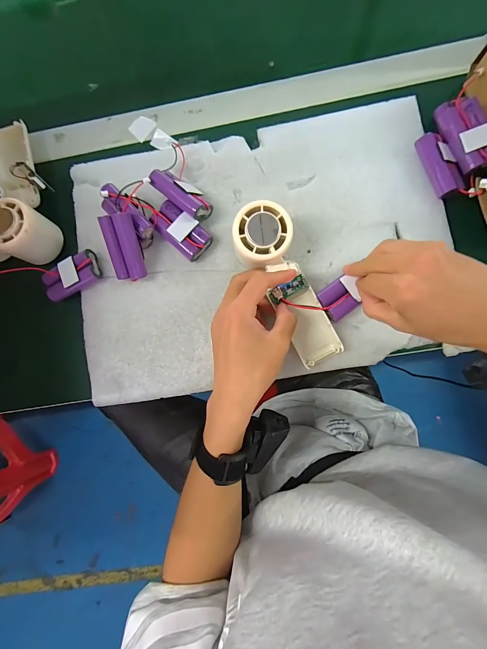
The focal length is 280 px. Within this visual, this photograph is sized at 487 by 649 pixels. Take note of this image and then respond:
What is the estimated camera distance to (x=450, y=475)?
281 mm

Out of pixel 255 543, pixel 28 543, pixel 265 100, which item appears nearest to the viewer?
pixel 255 543

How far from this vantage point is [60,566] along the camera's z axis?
1.034m

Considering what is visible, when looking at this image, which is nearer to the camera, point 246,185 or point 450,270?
point 450,270

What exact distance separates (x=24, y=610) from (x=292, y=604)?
56.94 inches

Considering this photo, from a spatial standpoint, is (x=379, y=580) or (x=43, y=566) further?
(x=43, y=566)

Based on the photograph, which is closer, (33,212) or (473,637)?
(473,637)

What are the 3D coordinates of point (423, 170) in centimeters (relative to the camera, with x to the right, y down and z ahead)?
(19.1, -16.4, 30.2)

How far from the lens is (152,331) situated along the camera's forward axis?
0.317 metres

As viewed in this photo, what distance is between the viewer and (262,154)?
323mm

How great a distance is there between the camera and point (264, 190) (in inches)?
12.58

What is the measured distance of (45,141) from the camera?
1.155 ft

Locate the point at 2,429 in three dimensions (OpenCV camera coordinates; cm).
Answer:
(-83.6, 36.4, 99.0)

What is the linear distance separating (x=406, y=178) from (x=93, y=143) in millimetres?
371

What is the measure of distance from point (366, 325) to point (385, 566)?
196mm

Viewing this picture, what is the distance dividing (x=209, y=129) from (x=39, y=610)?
163.5 centimetres

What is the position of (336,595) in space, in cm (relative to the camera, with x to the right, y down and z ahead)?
(6.5, 19.0, 19.9)

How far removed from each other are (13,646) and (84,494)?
22.96 inches

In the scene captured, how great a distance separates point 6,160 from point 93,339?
23.5 centimetres

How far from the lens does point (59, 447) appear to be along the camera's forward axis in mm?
1064

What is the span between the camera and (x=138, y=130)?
0.345 metres

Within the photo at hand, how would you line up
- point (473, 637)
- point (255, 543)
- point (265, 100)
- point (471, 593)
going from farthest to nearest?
1. point (265, 100)
2. point (255, 543)
3. point (471, 593)
4. point (473, 637)

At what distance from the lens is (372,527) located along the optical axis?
21.6 centimetres
